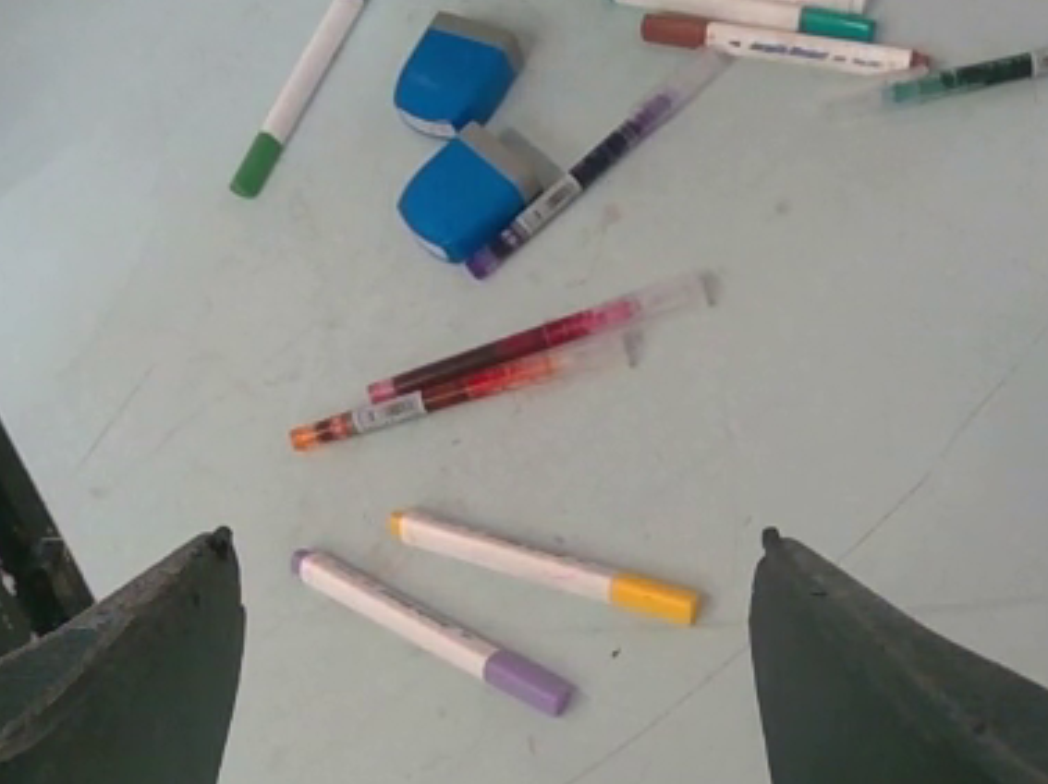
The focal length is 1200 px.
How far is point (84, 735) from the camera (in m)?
0.09
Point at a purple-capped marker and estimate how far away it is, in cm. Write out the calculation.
Position in the image: (500, 666)
Endpoints: (292, 558), (567, 702)
Size in the image = sqrt((567 - 292)^2 + (702 - 558)^2) = 310 px
Actual size ≈ 12.2 cm
Distance = focal length * actual size / size in the image = 1200 * 12.2 / 310 = 47.2 cm
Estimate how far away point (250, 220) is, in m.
0.55
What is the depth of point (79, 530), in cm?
51.4
